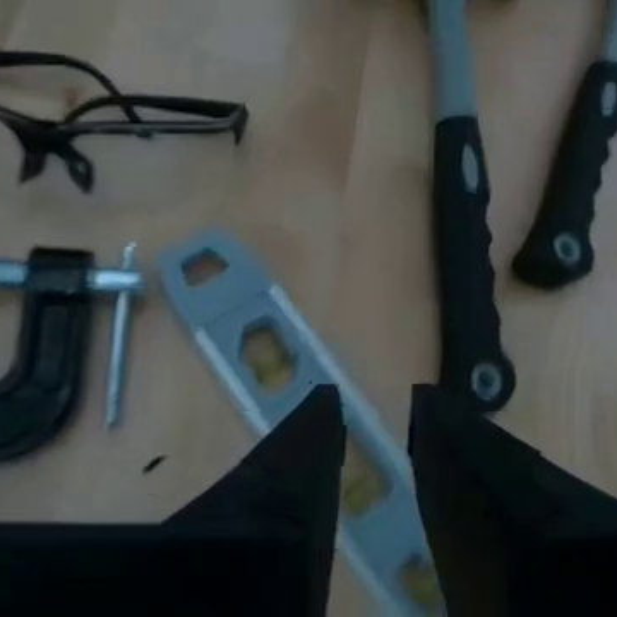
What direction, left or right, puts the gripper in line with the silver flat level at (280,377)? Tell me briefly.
The silver flat level at (280,377)? left.
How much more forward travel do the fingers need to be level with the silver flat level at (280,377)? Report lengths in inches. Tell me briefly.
I'd say 4.2 inches.
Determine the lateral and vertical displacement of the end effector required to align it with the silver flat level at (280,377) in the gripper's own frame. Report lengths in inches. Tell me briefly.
You'd move 1.0 inches to the left and 1.9 inches down.
